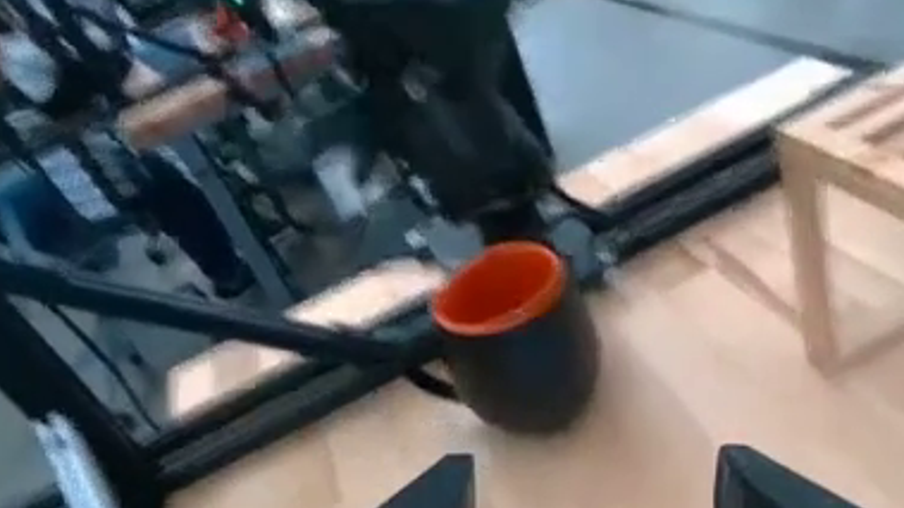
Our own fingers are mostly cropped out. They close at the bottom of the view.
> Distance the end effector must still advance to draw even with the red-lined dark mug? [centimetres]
Approx. 34.9 cm
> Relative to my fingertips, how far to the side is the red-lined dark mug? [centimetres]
0.5 cm to the left
